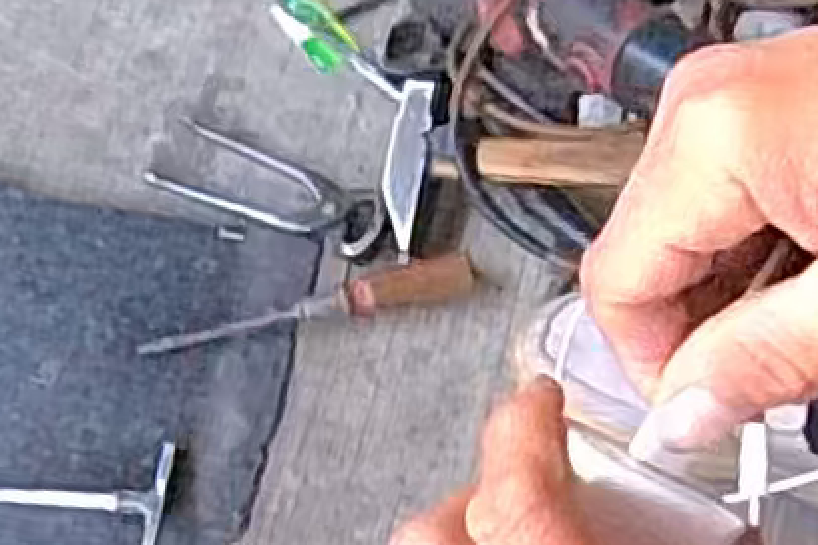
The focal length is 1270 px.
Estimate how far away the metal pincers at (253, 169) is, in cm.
78.8
